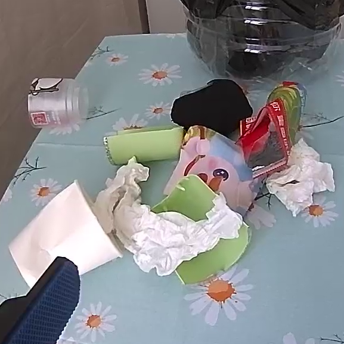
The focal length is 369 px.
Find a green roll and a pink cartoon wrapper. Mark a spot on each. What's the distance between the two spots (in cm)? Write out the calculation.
Green roll: pixel (143, 145), depth ≈ 37.9 cm
Pink cartoon wrapper: pixel (212, 175), depth ≈ 36.2 cm
Offset in the image plane ≈ 7.9 cm
Depth offset = 37.9 - 36.2 = 1.7 cm
Straight-line distance = sqrt(offset in the image plane^2 + depth offset^2) = sqrt(7.9^2 + 1.7^2) = 8.1 cm
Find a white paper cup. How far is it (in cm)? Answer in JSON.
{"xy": [63, 232], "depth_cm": 29.2}
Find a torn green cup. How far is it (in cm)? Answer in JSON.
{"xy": [209, 247], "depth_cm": 30.4}
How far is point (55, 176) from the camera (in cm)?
40.5
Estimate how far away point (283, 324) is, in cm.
28.2
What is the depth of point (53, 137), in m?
0.455
